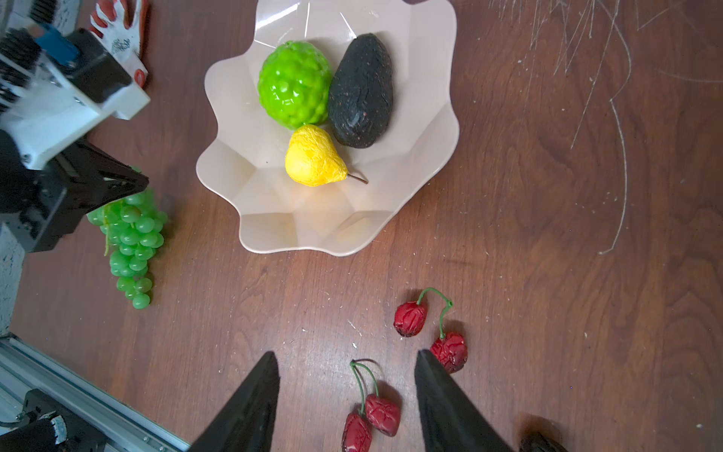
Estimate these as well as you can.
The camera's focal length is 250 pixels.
Starting from the current fingertip position, how should the arm move in the gripper frame to reach the dark avocado seen at (x=360, y=91)? Use mm.
13 right; 82 up; 166 forward
need to line up on the pear seen at (x=314, y=164), how much each way
Use mm.
27 left; 28 up
At what distance from the camera does the fruit bowl seen at (x=330, y=219) appear? Use mm. Digits only.
245
